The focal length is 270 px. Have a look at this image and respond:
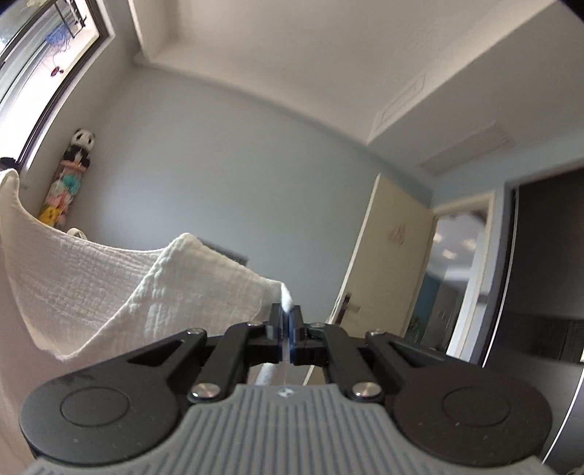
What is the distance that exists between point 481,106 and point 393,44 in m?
0.754

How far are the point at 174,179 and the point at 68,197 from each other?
0.942 meters

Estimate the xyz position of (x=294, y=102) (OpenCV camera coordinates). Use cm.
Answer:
(6.7, -127.0, 219.1)

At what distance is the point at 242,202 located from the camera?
2103mm

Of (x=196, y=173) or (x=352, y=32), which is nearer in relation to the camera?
(x=352, y=32)

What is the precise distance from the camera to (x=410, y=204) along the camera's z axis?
7.541 ft

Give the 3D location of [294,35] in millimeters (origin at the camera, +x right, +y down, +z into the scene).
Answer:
(59, -1618, 1655)

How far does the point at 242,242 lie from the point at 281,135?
3.163 ft

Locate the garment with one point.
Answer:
(109, 281)

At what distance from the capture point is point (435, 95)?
137.1cm

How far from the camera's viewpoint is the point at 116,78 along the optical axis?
181.7 centimetres

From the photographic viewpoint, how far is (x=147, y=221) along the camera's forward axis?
1.933 metres

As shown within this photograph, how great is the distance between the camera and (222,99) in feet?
6.947

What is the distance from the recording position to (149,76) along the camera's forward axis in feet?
6.447

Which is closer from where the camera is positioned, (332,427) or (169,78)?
(332,427)

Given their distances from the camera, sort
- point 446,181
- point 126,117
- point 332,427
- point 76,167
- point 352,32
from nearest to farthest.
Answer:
point 332,427 < point 352,32 < point 76,167 < point 126,117 < point 446,181

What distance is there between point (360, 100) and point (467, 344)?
2164 millimetres

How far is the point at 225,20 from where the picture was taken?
63.67 inches
